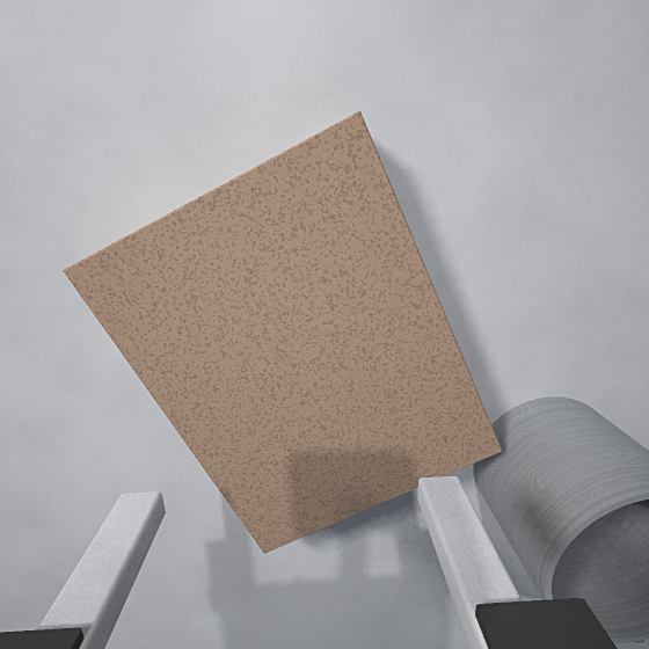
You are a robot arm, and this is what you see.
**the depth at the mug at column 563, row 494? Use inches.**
7.3 in

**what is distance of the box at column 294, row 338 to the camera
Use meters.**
0.194 m

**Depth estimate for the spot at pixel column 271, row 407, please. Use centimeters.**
20.5 cm

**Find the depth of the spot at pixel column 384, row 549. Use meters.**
0.274 m

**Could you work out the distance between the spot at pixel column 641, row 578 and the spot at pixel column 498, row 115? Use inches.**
9.6 in

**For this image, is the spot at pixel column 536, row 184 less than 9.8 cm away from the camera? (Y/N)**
N

